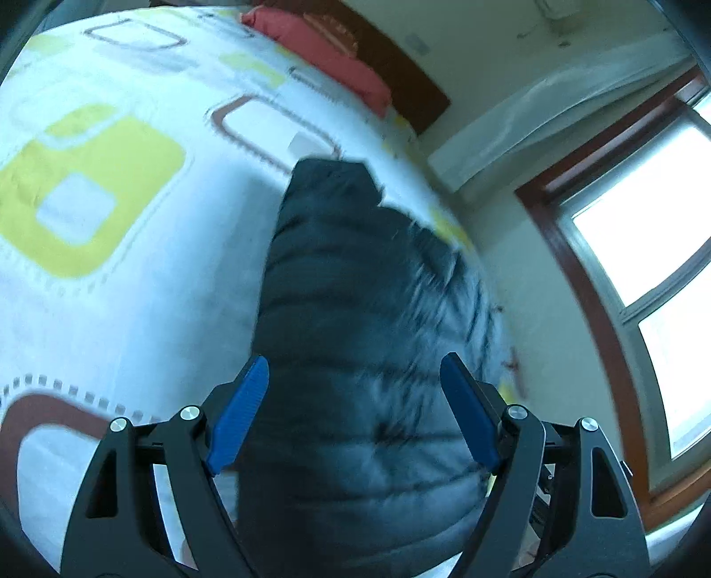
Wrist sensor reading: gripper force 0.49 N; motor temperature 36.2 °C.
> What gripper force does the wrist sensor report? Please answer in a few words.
0.49 N.
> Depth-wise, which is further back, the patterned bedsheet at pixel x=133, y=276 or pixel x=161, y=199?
Pixel x=161, y=199.
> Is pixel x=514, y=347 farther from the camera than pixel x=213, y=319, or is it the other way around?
Pixel x=514, y=347.
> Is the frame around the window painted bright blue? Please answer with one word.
No.
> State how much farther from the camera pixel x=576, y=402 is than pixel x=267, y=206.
About 26.4 cm.
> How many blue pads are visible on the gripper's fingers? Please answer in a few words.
Two blue pads.
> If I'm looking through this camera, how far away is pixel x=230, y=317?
About 20.4 cm.
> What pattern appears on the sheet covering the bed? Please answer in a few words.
Rounded rectangles with dotted outlines.
